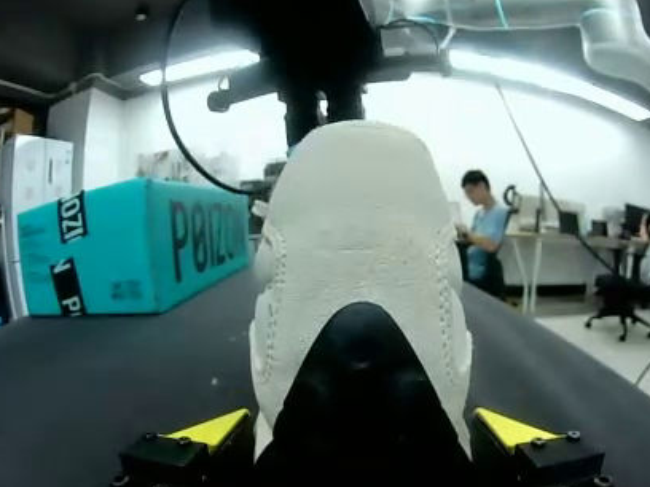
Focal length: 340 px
the shoe at pixel x=360, y=261 or point x=569, y=298 nearer to camera The shoe at pixel x=360, y=261
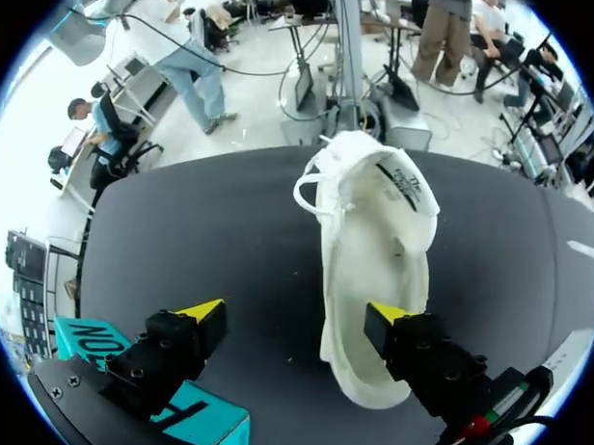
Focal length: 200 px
point x=431, y=124 or point x=452, y=178 nearer to camera Point x=452, y=178
